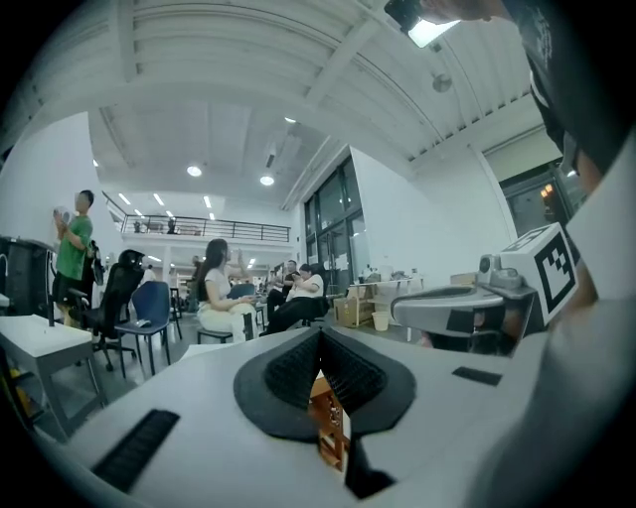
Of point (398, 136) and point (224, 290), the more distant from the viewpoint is point (398, 136).
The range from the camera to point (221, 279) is 1.10 m.
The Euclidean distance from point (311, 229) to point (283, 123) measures 3.73 m.
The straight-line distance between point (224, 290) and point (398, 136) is 2.73 m.
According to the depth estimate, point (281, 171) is 5.26 m from the camera.
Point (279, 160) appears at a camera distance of 4.72 m.
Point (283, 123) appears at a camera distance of 3.39 m.
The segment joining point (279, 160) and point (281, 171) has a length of 0.56 m.
